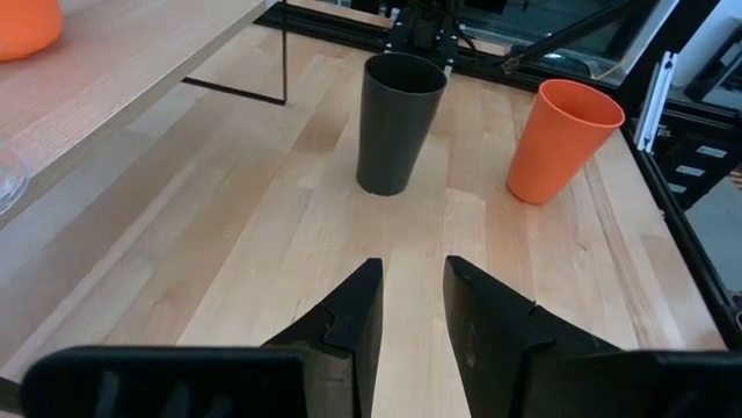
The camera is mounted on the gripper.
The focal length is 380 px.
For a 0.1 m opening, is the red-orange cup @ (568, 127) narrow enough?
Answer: yep
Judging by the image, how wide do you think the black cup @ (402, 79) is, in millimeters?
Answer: Just about 67 mm.
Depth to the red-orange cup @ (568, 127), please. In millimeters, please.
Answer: Around 355 mm.
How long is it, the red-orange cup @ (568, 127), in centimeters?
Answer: Approximately 13.1 cm.
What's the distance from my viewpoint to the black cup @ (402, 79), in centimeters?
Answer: Maybe 37.6 cm.
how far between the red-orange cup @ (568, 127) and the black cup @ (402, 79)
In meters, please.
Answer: Approximately 0.166 m.
